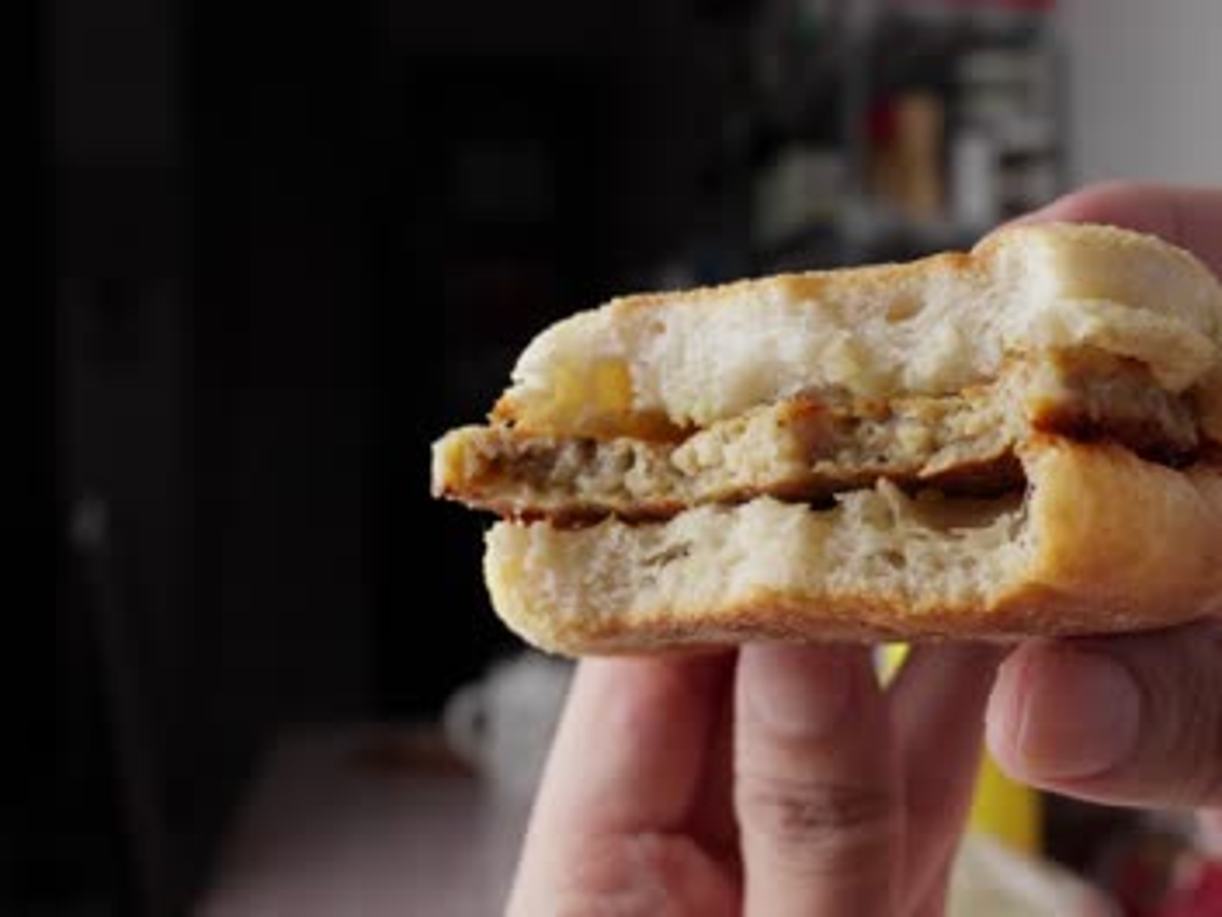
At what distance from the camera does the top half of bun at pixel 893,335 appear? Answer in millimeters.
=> 305 mm
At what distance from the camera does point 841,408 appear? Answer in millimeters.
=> 307 mm
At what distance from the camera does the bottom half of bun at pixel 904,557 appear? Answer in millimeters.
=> 297 mm
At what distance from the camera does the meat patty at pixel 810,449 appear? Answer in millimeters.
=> 304 mm
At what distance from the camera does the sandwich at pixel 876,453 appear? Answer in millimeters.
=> 304 mm
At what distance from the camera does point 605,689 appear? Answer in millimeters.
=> 395 mm
